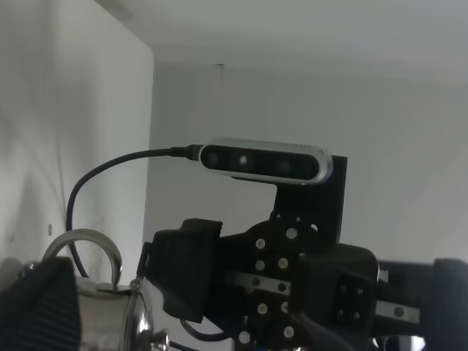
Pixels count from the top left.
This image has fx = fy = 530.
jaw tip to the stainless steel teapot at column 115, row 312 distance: 25.6 centimetres
